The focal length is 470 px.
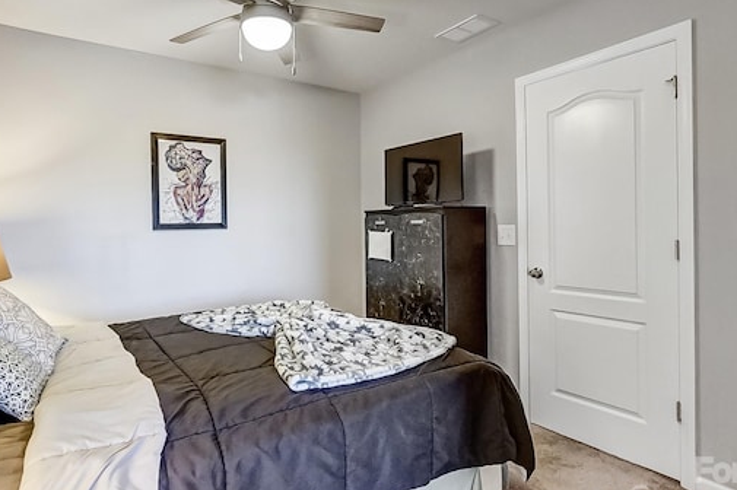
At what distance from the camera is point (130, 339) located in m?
2.17

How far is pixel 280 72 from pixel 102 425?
3.08m

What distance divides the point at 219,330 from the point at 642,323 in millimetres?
2058

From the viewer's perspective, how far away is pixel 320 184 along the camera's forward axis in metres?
4.10

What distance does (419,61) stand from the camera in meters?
3.44

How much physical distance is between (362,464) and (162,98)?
9.73 feet

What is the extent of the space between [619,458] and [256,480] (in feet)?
6.58

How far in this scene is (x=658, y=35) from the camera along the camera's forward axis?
2143 millimetres

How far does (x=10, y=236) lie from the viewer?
288cm

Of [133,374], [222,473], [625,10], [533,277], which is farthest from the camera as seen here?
[533,277]

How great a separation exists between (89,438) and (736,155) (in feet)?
8.17

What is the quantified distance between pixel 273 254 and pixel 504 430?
2546 millimetres

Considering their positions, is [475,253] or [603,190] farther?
[475,253]

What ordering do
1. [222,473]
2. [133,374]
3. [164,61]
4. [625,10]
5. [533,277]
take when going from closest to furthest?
1. [222,473]
2. [133,374]
3. [625,10]
4. [533,277]
5. [164,61]

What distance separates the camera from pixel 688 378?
2096 millimetres

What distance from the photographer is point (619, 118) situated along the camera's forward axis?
2322 mm

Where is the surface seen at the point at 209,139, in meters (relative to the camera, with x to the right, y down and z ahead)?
(-1.20, -0.80, 3.53)

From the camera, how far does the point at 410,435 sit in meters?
1.53

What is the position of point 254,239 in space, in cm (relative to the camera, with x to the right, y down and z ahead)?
(-91, -5, 377)

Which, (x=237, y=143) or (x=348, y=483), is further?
(x=237, y=143)

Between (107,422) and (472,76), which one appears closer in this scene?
(107,422)

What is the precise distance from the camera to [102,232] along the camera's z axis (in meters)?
3.17

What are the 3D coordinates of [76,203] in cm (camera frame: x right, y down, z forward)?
(-190, -27, 308)
